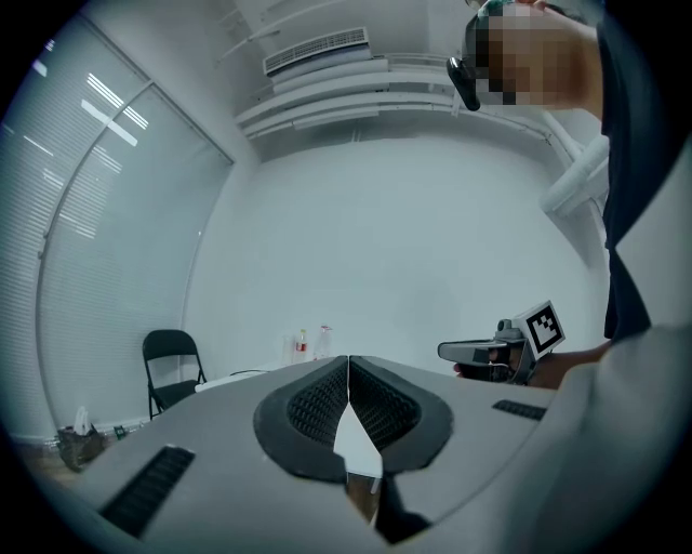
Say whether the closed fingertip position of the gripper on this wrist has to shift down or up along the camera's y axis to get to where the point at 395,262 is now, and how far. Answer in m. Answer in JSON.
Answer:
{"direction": "up", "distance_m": 0.137}

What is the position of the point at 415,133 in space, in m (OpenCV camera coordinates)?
(0.663, -1.387, 1.217)

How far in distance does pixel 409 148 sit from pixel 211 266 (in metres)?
2.043

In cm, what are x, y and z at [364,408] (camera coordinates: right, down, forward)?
(1.0, 7.4, 7.6)

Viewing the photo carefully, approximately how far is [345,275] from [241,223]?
1.189 m

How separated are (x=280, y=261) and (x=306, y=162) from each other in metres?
1.038

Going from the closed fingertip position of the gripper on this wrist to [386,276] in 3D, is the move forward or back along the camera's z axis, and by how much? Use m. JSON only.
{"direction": "forward", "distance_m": 0.847}

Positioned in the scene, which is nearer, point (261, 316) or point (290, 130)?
point (261, 316)

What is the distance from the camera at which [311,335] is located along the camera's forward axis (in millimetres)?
967

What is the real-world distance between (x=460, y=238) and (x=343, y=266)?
777 millimetres

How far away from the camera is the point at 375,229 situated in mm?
1050

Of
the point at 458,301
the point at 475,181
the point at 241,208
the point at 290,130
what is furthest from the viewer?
the point at 290,130

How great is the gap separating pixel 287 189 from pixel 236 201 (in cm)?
57.8

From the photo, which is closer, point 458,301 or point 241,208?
point 458,301

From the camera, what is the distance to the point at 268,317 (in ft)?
3.497

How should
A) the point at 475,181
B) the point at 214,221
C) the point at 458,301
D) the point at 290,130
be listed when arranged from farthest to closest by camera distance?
1. the point at 290,130
2. the point at 214,221
3. the point at 475,181
4. the point at 458,301

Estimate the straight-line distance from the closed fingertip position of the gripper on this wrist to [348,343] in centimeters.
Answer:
86.6

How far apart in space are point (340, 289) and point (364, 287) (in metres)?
0.154

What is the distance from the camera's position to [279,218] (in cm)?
127.2

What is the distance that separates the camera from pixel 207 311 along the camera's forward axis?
3.808ft

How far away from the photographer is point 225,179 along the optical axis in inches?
48.35

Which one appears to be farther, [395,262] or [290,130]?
[290,130]

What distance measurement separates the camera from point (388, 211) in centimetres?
106.3

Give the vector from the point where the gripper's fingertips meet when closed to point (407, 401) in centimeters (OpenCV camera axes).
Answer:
(1.6, -0.2, -5.5)

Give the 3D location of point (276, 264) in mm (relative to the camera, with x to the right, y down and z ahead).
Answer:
(-530, -87, 1158)

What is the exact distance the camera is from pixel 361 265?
3.311 ft

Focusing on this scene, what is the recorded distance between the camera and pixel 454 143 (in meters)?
1.100
